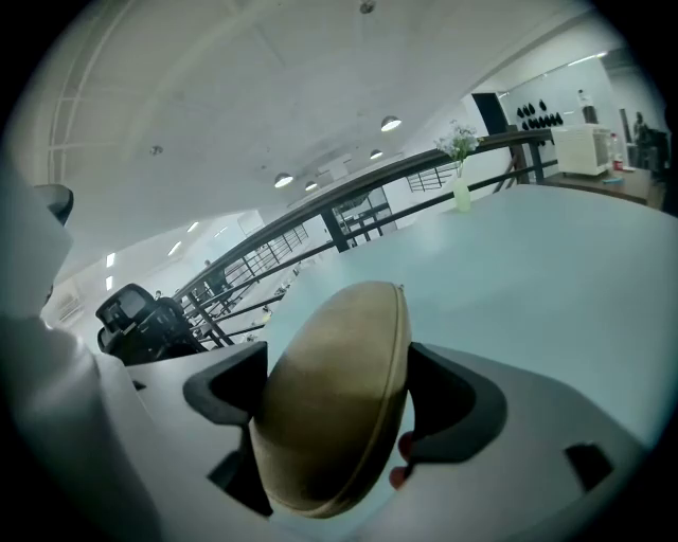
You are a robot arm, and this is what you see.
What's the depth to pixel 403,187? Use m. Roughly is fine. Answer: About 6.48 m
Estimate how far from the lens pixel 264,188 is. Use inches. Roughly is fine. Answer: About 201 in
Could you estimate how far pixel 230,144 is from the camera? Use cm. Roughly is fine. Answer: About 257 cm
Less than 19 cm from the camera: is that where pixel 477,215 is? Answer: No
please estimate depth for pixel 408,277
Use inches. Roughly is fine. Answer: About 14 in
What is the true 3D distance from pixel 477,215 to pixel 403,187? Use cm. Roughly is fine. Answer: About 735 cm
